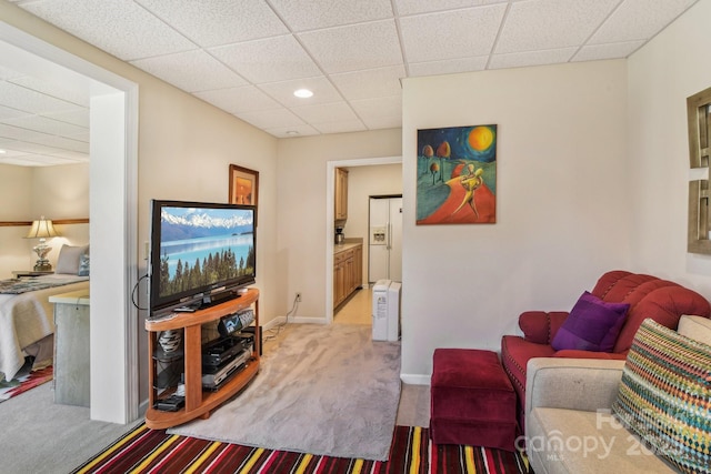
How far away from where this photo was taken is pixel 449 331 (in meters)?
2.72

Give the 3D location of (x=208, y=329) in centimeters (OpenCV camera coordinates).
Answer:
(-124, 78, 286)

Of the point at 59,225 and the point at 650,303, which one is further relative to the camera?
the point at 59,225

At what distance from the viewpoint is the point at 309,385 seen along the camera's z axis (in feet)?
9.00

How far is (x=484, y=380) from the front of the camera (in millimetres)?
1980

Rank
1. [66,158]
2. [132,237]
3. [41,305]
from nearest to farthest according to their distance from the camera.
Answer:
1. [132,237]
2. [41,305]
3. [66,158]

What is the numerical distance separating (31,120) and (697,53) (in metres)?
5.37

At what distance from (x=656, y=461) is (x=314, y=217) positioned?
3726 mm

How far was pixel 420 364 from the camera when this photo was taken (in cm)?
278

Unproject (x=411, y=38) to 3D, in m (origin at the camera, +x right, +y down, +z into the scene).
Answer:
(0.34, -1.22, 2.07)

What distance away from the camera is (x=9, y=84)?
259cm

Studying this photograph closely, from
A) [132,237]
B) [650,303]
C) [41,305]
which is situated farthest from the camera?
[41,305]

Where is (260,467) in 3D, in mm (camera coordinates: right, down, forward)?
(-514, 1252, 1830)

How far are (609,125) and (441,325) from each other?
1932 millimetres

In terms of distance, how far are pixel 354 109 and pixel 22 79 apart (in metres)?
2.60

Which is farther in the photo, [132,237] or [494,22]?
[132,237]

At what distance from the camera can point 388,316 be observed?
3820 mm

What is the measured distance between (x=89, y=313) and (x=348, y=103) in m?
2.70

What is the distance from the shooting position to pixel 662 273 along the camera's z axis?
210 centimetres

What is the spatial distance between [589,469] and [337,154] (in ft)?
12.4

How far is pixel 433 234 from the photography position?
2.72m

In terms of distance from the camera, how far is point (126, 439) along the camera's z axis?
6.89ft

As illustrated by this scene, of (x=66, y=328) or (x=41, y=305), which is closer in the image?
(x=66, y=328)
